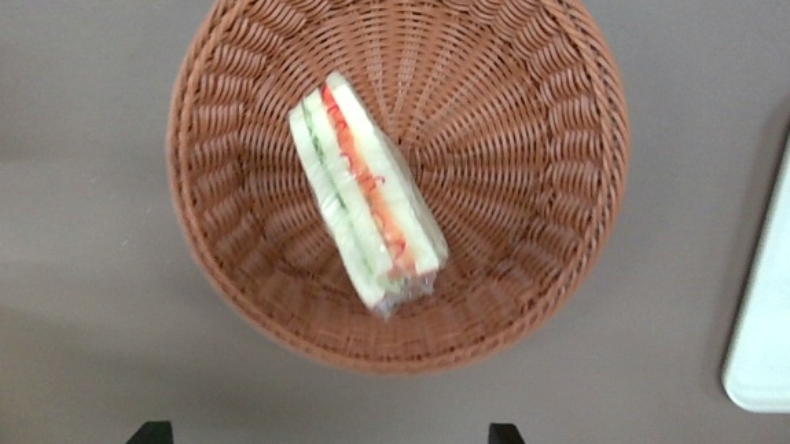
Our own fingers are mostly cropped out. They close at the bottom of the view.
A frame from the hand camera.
The planar move that aligns the end effector with the basket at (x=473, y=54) is 3.1 inches to the right and 6.1 inches up.
The approach-axis offset between the TCP and the basket is 8.6 inches.
